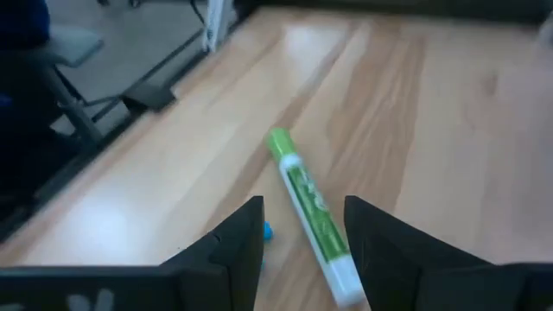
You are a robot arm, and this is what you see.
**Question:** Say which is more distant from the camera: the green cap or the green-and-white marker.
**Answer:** green cap

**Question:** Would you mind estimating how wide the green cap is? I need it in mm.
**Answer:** 17

